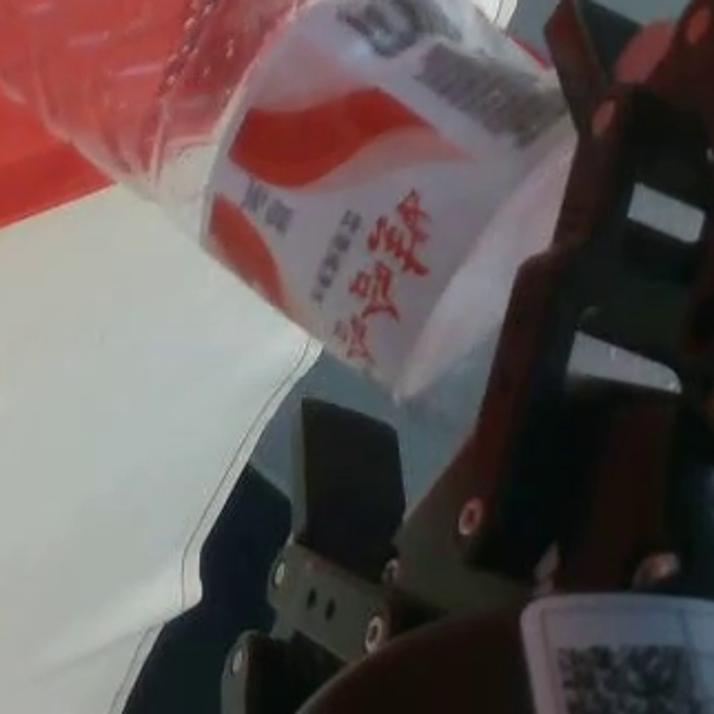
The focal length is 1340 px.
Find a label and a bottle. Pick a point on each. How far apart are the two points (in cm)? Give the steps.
Label: pixel (391, 123), depth ≈ 22.4 cm
Bottle: pixel (262, 67), depth ≈ 23.2 cm
Gap in the image plane ≈ 2.4 cm
Depth gap = 23.2 - 22.4 = 0.8 cm
Straight-line distance = √(gap in the image plane² + depth gap²) = √(2.4² + 0.8²) = 2.5 cm
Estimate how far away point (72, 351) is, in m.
0.52
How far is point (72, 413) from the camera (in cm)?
56.0
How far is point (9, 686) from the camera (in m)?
0.74
